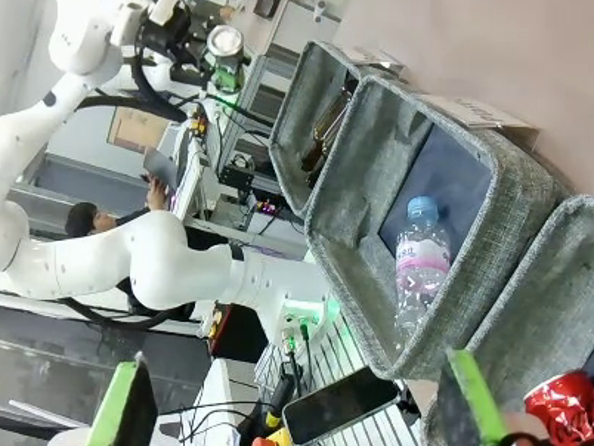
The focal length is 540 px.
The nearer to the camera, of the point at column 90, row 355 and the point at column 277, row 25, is the point at column 277, row 25.
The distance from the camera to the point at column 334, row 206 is 679 mm.
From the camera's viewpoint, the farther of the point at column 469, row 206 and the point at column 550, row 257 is the point at column 469, row 206.
